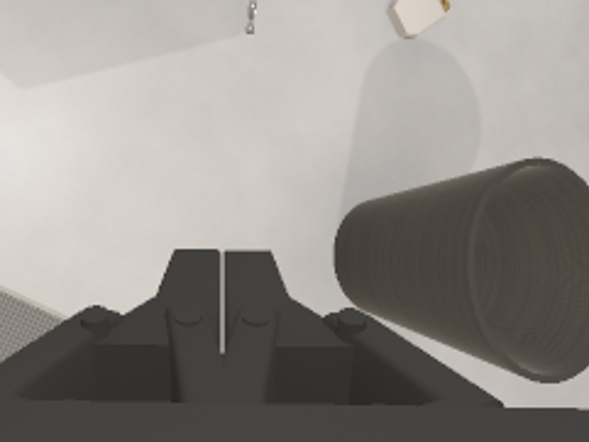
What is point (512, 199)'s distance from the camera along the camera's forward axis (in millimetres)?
290

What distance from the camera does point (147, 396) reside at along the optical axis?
100 mm

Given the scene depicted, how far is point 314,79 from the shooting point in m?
0.31

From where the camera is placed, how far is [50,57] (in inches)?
9.32

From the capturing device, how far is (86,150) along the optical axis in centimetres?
24.6
